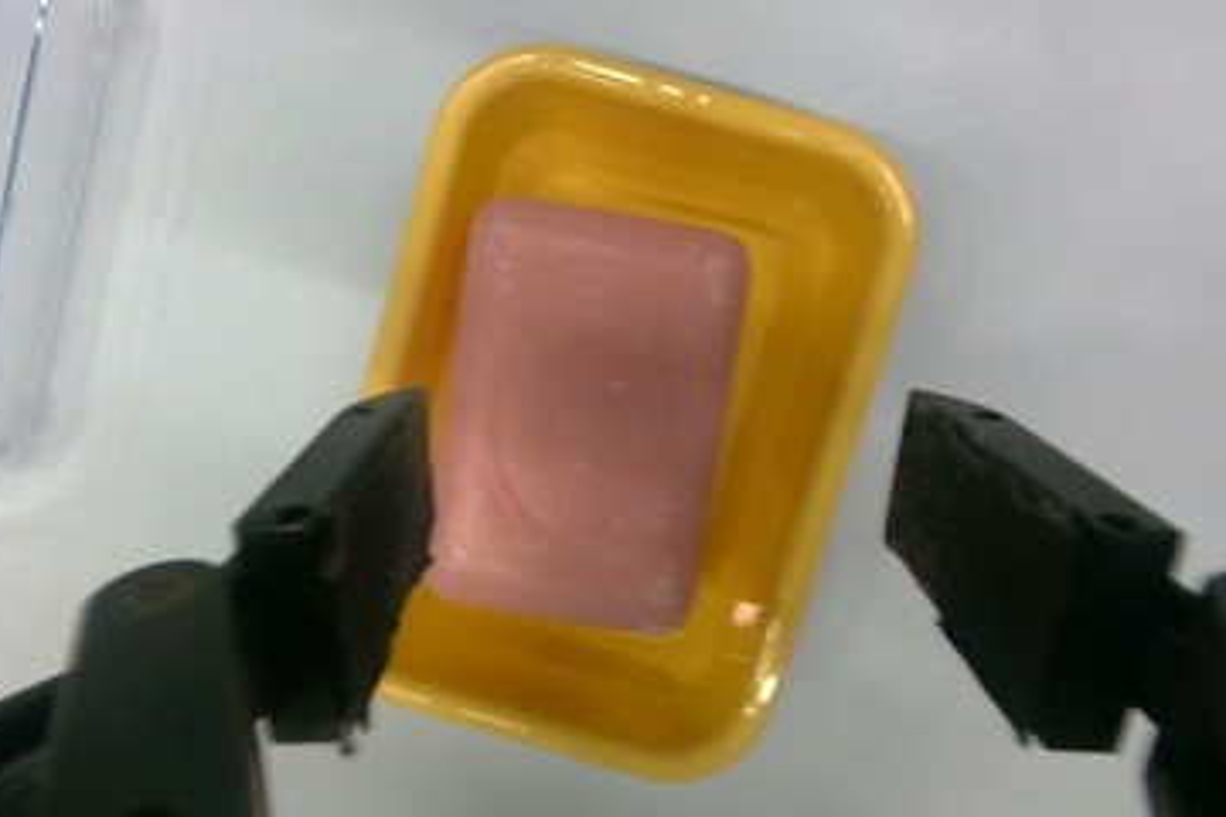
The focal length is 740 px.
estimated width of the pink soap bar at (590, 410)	5 centimeters
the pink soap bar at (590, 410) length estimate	7 centimeters
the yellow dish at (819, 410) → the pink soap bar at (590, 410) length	5 centimeters
